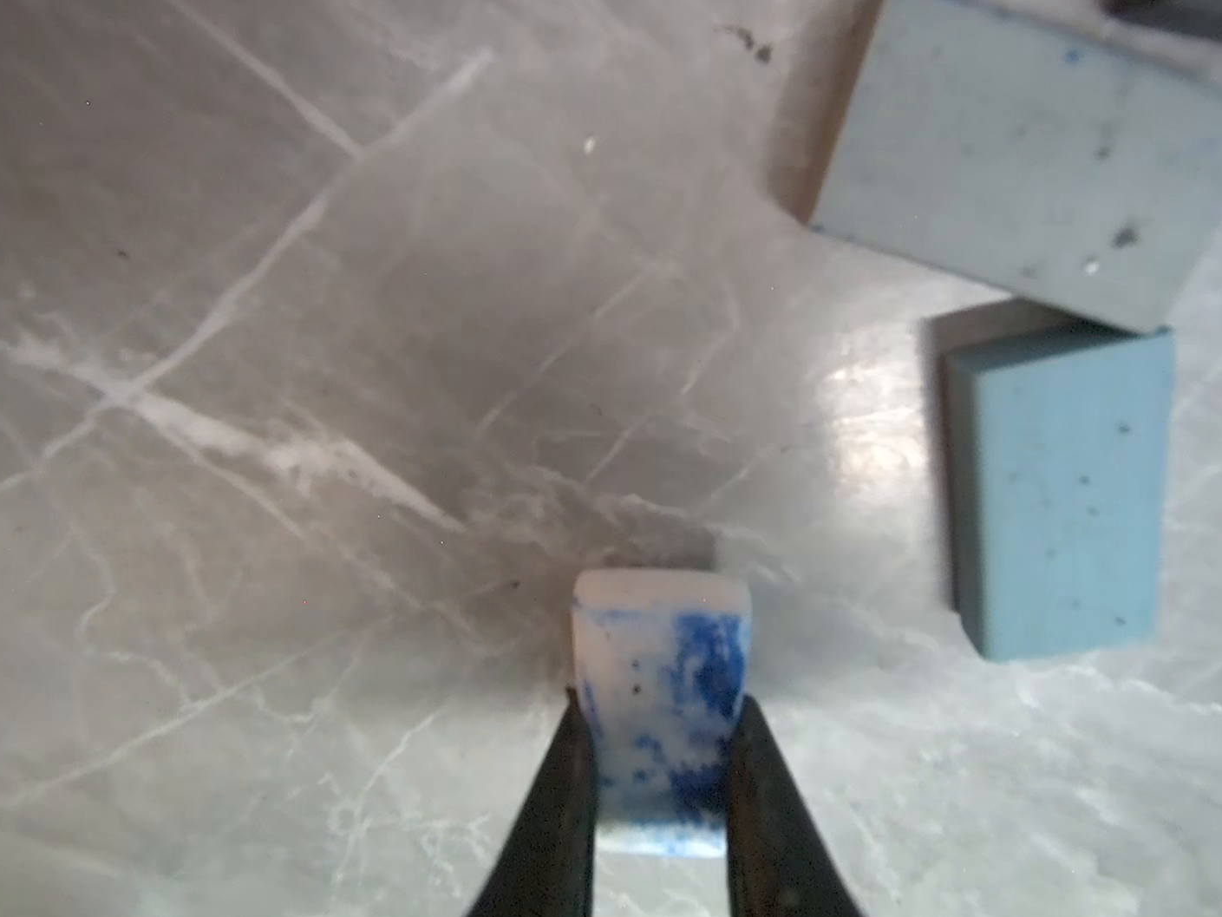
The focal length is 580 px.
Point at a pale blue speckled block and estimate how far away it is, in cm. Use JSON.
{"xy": [1056, 399], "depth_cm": 7.4}
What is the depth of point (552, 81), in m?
0.071
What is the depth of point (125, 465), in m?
0.091
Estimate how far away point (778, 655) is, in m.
0.100
